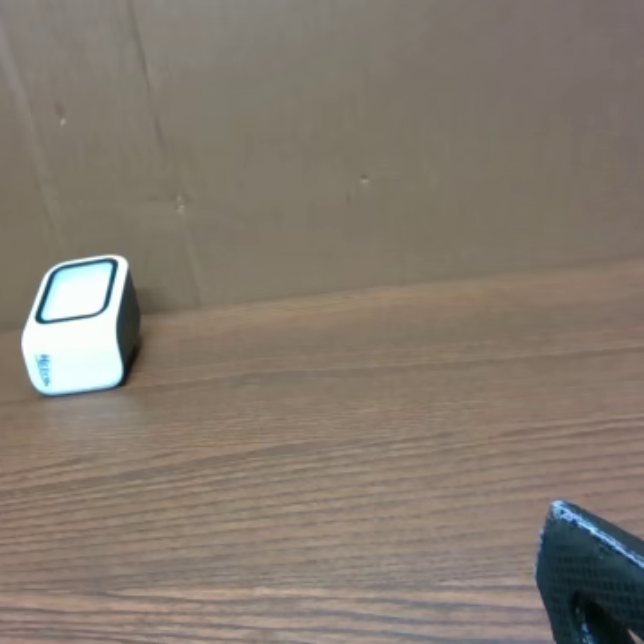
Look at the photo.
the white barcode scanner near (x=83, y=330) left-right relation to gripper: left
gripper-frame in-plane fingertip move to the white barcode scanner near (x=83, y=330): left 15 cm / down 15 cm
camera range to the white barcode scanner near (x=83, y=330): 51 cm
